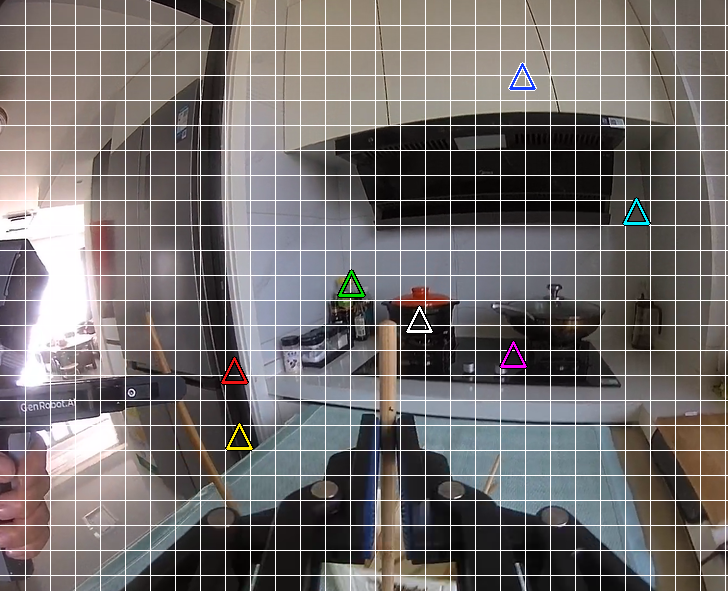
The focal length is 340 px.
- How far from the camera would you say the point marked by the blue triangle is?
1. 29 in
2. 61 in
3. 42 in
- 1
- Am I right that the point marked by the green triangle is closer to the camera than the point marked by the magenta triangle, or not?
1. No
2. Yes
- 1
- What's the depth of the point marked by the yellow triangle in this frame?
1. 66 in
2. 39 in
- 2
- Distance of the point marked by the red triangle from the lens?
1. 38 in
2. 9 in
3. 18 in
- 1
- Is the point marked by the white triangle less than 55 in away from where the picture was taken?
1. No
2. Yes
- 2
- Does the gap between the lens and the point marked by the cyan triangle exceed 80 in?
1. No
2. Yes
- 1
